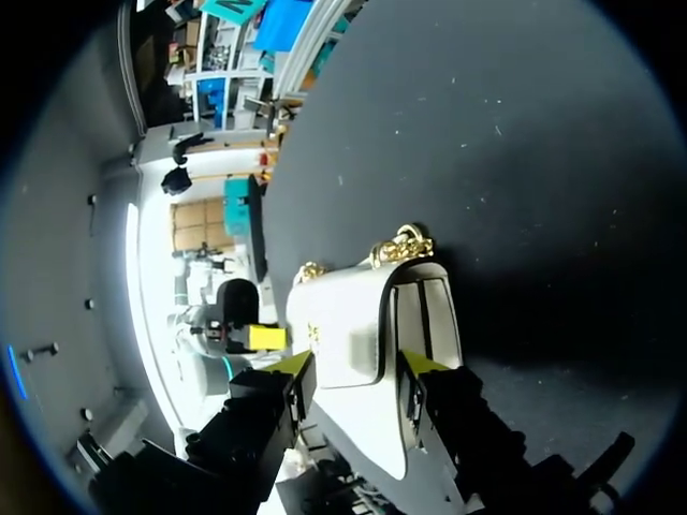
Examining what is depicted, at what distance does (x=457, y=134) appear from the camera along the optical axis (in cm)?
10.2

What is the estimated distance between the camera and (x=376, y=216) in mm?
180

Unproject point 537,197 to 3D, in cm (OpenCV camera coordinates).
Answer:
(7.9, -3.0, 7.3)

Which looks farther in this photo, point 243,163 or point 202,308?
point 243,163

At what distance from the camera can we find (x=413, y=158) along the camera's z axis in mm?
134

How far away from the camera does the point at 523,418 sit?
78 mm

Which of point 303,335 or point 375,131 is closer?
point 375,131

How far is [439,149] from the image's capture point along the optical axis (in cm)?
11.5

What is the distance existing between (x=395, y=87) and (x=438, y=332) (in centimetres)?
17.3

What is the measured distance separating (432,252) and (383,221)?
54mm

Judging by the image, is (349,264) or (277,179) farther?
(277,179)

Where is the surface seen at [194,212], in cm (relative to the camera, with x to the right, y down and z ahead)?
(-228.5, -76.1, 257.8)

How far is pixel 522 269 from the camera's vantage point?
0.278ft

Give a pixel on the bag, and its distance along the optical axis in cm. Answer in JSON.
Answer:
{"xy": [353, 322], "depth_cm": 11.6}

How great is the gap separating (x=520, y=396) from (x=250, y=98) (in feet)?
6.911

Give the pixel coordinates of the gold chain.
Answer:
[399, 249]

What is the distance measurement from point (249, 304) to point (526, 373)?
348mm

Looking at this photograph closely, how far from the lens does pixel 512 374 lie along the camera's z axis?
0.089m

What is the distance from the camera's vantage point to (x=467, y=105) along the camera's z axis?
9.0cm
